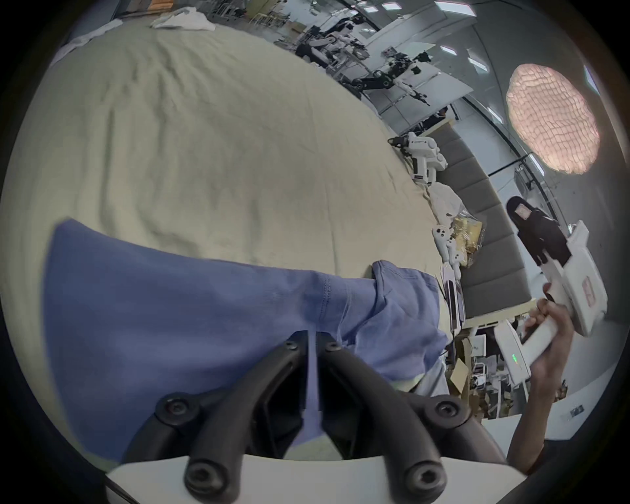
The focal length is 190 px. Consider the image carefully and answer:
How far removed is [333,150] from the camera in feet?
0.963

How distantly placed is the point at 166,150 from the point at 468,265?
1034 mm

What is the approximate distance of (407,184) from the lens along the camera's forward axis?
1.866 feet

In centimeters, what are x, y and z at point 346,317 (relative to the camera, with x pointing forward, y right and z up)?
(14.9, 2.7, -5.5)

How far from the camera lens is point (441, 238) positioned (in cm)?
56.1

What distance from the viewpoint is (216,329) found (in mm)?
96

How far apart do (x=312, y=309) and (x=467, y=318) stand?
927mm

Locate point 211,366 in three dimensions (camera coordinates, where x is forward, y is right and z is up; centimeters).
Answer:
(8.5, -6.2, -6.8)

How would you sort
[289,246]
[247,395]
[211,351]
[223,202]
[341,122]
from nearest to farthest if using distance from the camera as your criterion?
[247,395]
[211,351]
[223,202]
[289,246]
[341,122]

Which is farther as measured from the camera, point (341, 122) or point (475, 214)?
point (475, 214)

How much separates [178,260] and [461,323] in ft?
2.774

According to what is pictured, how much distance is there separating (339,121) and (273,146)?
0.291 meters

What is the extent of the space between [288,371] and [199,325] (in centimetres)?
6.1

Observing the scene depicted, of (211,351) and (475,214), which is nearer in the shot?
(211,351)

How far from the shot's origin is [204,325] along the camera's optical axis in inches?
3.64

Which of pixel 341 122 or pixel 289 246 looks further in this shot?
pixel 341 122

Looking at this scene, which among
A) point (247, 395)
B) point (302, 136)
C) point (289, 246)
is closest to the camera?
point (247, 395)

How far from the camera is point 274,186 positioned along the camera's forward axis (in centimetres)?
18.0

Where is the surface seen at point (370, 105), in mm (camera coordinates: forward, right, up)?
(1974, 768, 2028)

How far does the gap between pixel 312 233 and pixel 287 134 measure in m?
0.153

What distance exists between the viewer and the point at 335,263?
200 millimetres

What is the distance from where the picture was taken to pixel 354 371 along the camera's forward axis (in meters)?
0.067

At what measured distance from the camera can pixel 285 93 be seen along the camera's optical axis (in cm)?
27.6
